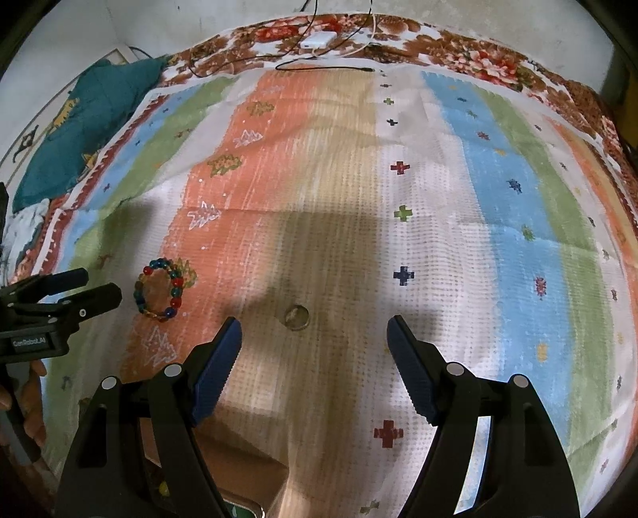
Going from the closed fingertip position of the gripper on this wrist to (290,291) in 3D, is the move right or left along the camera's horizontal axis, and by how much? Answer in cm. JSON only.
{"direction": "left", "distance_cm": 2.2}

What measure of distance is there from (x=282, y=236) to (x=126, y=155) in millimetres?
400

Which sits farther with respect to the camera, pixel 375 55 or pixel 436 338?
pixel 375 55

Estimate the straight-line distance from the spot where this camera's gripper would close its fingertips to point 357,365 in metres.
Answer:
0.049

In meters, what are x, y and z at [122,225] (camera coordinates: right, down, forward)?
(-0.246, -0.044, 0.233)

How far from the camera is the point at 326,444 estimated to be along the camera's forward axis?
0.129 metres

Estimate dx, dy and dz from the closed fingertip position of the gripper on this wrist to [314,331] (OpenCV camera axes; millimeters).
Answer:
(-4, 13, 39)

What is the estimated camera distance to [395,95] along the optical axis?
12.23 inches

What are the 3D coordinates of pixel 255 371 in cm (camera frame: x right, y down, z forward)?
(-4.5, 7.9, 15.8)

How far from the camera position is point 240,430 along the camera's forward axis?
0.138m

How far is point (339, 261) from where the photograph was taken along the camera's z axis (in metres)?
0.191

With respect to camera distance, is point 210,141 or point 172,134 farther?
point 172,134

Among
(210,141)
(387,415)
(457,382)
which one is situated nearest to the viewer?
(457,382)

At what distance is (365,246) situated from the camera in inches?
7.65

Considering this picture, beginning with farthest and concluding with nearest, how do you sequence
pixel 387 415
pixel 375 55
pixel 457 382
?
pixel 375 55 > pixel 387 415 > pixel 457 382

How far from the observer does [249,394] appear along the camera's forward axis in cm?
15.0

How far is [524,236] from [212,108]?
0.491 metres

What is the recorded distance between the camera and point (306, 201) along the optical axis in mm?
221

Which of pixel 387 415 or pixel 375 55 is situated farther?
pixel 375 55

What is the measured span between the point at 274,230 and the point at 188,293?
0.306 feet

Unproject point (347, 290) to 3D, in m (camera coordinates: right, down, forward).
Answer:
(0.022, 0.022, 0.180)

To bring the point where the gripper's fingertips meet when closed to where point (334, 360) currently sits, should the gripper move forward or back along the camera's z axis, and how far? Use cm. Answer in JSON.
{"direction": "forward", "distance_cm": 2.8}

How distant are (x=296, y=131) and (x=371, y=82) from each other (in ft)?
0.655

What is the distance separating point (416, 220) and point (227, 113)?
33.2 centimetres

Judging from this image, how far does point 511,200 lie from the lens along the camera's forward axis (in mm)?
195

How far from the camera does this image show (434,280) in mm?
171

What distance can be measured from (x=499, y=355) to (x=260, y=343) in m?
0.181
